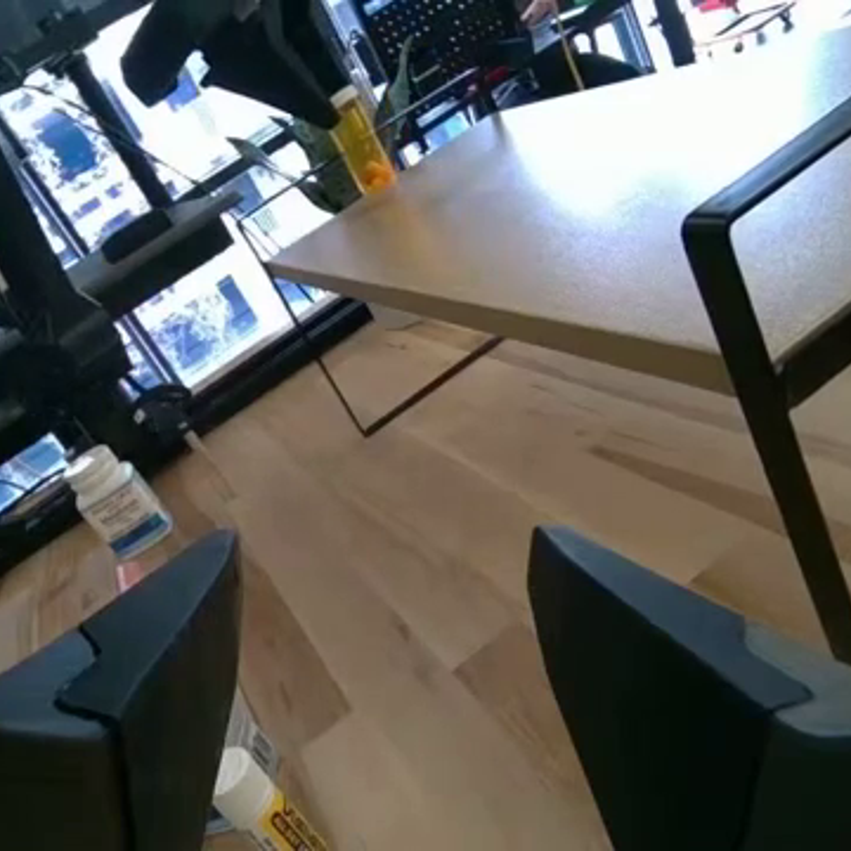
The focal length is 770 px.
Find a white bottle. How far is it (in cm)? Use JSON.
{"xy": [124, 509], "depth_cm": 59.1}
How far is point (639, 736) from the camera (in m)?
0.08
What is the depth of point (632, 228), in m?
0.24
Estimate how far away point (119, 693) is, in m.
0.06
